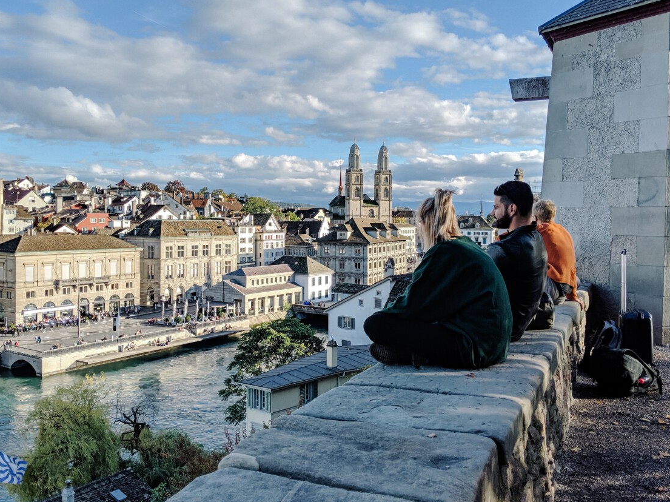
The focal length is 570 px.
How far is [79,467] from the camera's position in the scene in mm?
17009

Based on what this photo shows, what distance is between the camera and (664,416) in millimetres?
3642

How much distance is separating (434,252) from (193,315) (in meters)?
47.5

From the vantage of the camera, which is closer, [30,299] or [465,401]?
[465,401]

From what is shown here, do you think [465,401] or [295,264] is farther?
[295,264]

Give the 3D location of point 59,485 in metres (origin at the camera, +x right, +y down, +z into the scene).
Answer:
(-7.79, 6.63, 16.17)

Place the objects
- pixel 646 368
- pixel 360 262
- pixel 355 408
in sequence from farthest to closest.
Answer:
pixel 360 262 > pixel 646 368 > pixel 355 408

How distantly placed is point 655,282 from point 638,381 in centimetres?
213

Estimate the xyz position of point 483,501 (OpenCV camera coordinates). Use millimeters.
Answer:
(397, 669, 1504)

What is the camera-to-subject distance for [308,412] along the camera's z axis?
6.73ft

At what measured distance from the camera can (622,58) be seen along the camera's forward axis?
6137 millimetres

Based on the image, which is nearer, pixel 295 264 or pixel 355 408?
pixel 355 408

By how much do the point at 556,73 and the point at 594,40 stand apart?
0.56 m

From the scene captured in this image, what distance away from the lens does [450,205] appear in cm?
301

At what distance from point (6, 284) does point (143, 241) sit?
13.9m

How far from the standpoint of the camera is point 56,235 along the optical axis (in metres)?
47.8

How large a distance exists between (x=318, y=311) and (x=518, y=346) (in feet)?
156

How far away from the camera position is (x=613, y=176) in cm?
625

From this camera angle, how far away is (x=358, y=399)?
2.22m

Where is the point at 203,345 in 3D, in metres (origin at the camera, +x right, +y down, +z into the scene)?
(-9.65, 6.93, 41.83)

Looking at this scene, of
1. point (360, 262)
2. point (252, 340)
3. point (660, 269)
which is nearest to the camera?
point (660, 269)

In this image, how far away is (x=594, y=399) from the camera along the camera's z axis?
4150 millimetres

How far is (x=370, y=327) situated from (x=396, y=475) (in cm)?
124
